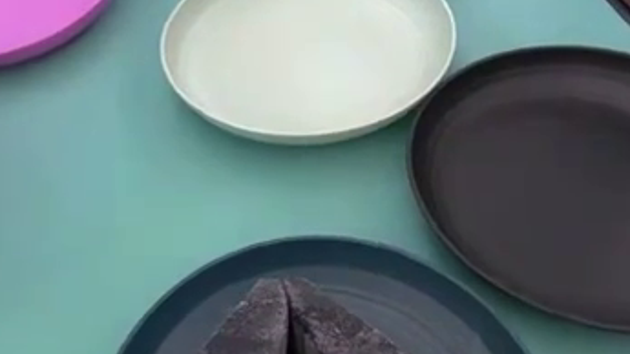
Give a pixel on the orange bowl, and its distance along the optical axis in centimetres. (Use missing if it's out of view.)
missing
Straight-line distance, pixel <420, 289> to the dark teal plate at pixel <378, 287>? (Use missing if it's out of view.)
About 2.0 cm.
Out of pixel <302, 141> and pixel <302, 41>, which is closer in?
Pretty sure it's pixel <302, 141>.
